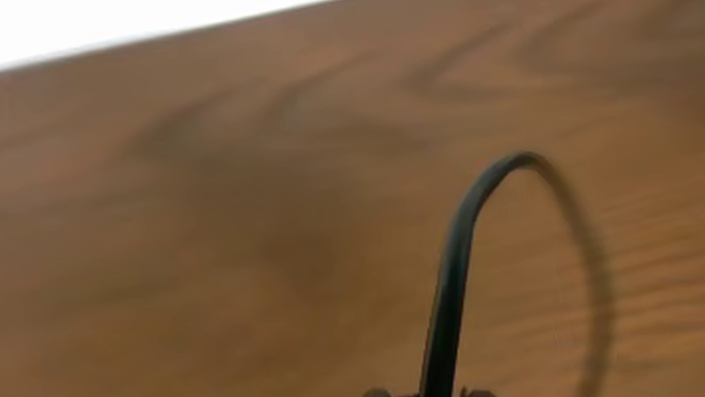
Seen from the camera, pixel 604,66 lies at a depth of 49.1 centimeters.
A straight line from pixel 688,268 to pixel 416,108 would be 22.0 centimeters long.
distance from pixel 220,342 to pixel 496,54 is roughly 29.4 centimeters
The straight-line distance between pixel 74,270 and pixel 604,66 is 40.5 centimeters.
